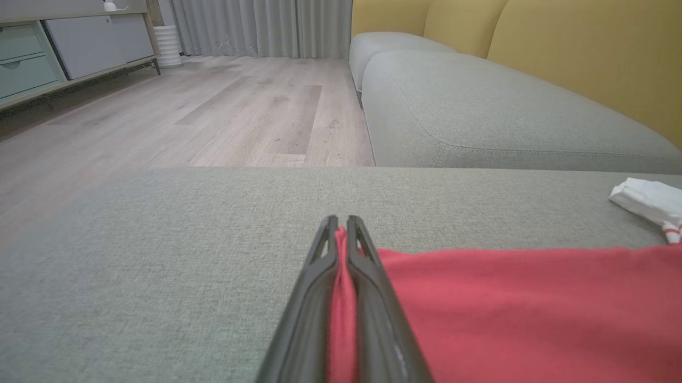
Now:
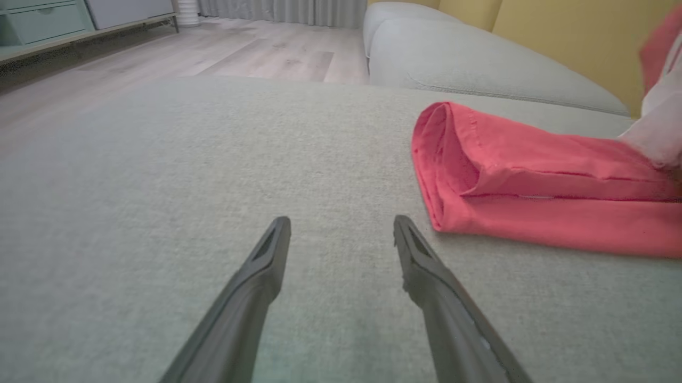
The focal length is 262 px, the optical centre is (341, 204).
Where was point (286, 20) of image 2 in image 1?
[270, 54]
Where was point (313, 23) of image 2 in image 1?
[298, 56]
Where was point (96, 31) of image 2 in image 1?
[68, 81]
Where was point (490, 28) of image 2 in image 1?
[485, 55]
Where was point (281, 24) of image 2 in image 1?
[265, 59]
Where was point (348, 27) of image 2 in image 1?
[333, 57]
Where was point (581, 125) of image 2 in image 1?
out of view
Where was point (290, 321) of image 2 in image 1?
out of view
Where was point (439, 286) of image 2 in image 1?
on the gripper
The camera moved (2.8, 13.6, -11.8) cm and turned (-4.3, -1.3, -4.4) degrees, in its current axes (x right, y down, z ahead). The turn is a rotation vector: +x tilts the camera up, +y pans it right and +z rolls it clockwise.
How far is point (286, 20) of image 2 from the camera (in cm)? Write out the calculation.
In image 1: (270, 54)
Lens distortion: small
Corrected for the turn = (270, 54) rotated by (4.3, 1.3, 4.4) degrees = (286, 23)
Parallax in y = 23 - 20 = 3 px, too small to triangulate
Depth by eye ≈ 304.3 cm
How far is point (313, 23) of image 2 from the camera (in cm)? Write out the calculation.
In image 1: (298, 56)
Lens distortion: small
Corrected for the turn = (298, 56) rotated by (4.3, 1.3, 4.4) degrees = (315, 27)
Parallax in y = 27 - 23 = 4 px, too small to triangulate
Depth by eye ≈ 306.1 cm
